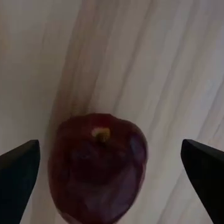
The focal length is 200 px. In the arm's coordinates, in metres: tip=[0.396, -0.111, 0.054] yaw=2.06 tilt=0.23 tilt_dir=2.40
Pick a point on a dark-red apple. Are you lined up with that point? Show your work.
Dark-red apple: at (97, 165)
Where the gripper would land: (105, 136)
Error right in the image ~ -0.007 m
Error up in the image ~ -0.013 m
Image right, in the arm's axes = (cos(yaw), sin(yaw)) = (cos(2.06), sin(2.06)) = (-0.470, 0.883)
Image up, in the arm's axes = (-sin(yaw), cos(yaw)) = (-0.883, -0.470)
Move = error right * image right + error up * image up = -0.007 * (-0.470, 0.883) + (-0.013) * (-0.883, -0.470) = (0.015, 0.000) m
Goal = tip + move = (0.396, -0.111) + (0.015, 0.000) = (0.411, -0.111) m
Distance to move = sqrt(0.015**2 + 0.000**2) = 0.015 m
Lined up (within 0.02 m)? 0.015 < 0.02, so yes
